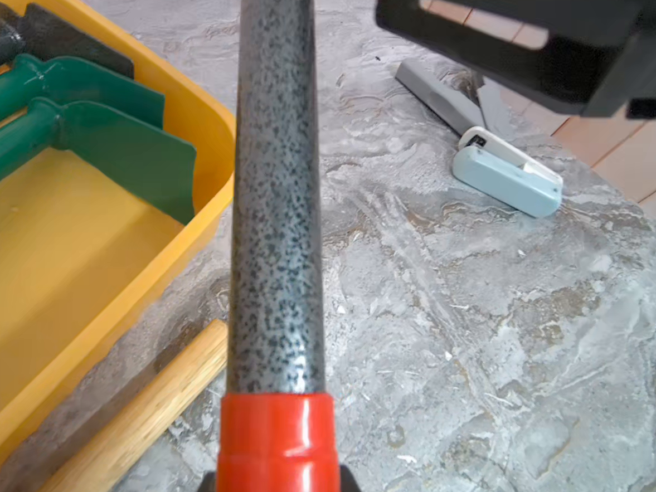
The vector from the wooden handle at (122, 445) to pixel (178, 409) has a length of 31 millimetres.
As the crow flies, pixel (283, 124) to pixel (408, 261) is 242 millimetres.
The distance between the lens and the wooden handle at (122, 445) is 167 millimetres.
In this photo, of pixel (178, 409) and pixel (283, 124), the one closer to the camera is pixel (283, 124).
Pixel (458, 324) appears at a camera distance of 303 millimetres.
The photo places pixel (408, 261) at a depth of 318 millimetres.
